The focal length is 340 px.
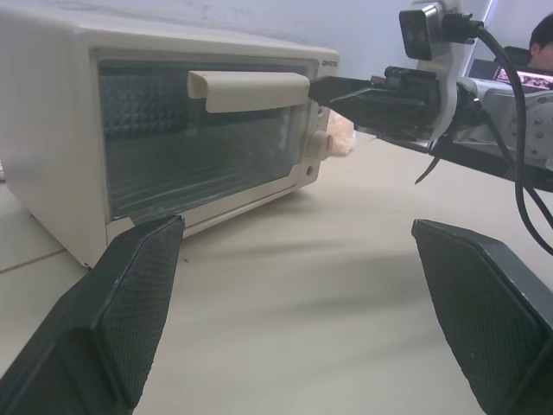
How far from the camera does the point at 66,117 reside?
7.44 inches

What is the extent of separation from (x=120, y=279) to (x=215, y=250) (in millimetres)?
250

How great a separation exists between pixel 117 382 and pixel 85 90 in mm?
172

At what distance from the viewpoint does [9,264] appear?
256 mm

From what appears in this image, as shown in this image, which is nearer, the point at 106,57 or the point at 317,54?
the point at 106,57

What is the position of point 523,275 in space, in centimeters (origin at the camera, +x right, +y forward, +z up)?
(4.8, 6.5, -1.3)

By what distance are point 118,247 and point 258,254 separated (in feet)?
0.81

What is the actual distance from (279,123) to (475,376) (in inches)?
11.66

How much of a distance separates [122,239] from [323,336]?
0.650 feet

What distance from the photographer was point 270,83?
0.851 feet

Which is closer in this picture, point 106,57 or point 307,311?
point 106,57

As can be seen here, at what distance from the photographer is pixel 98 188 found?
0.21 metres

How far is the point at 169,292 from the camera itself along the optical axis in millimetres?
89

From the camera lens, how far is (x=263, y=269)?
0.978 ft

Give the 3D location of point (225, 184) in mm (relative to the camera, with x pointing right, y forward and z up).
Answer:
(-48, 317, 23)

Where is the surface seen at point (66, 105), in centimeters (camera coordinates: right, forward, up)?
(-11.6, 18.6, 5.7)

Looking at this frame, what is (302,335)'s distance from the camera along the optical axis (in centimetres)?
23.9

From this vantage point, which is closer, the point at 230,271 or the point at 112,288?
the point at 112,288

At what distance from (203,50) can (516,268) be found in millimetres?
222

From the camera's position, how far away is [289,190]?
394 millimetres

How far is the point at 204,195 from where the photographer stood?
0.983ft

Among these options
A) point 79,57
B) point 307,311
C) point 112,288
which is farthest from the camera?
point 307,311

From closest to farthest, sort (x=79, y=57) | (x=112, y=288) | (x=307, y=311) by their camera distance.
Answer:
(x=112, y=288) < (x=79, y=57) < (x=307, y=311)
